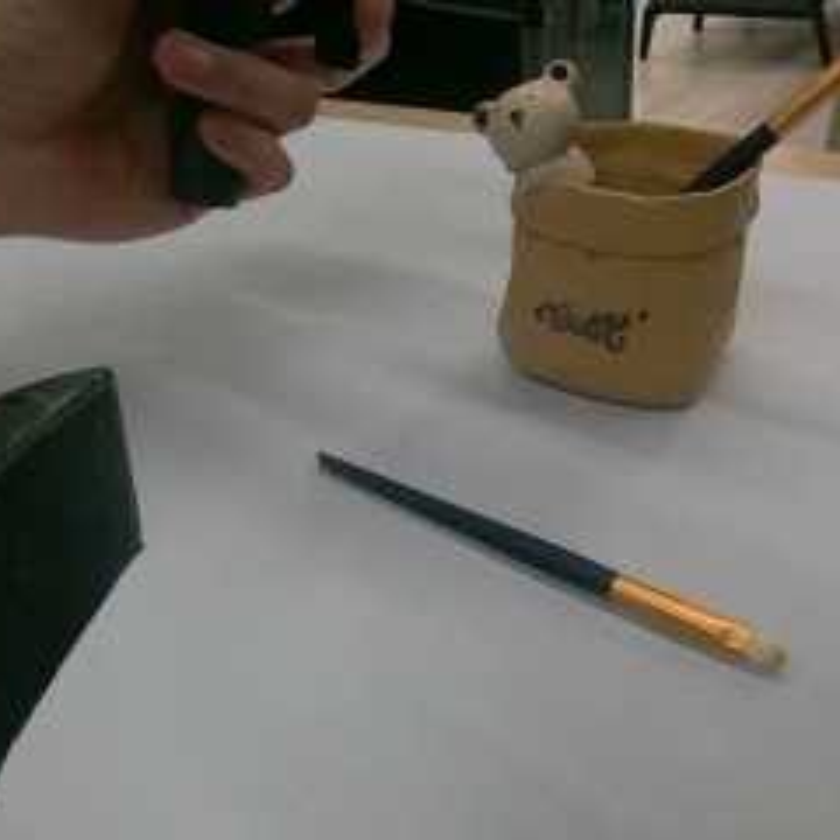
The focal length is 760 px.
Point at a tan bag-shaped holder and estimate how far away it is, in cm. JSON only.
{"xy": [624, 260], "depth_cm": 23.1}
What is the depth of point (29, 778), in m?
0.176
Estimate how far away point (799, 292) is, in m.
0.316
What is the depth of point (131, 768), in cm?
17.6
